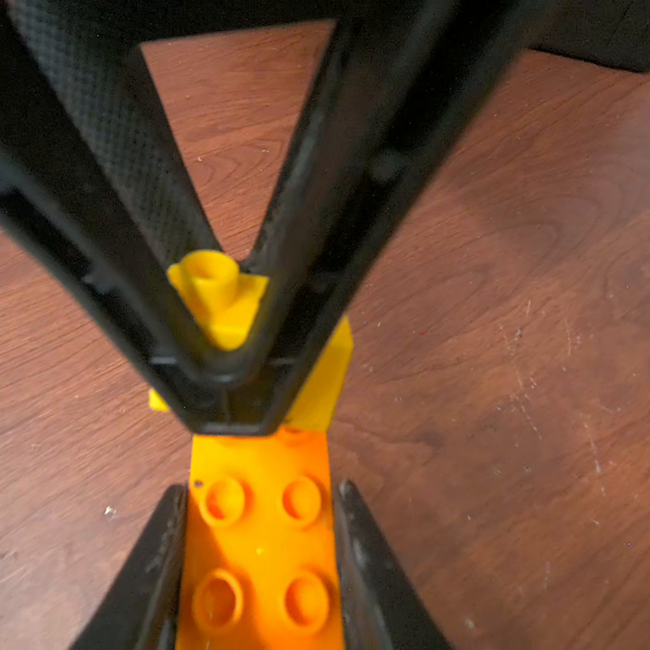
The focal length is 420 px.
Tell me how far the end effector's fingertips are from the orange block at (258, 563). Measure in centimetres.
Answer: Looks like 1.5 cm.
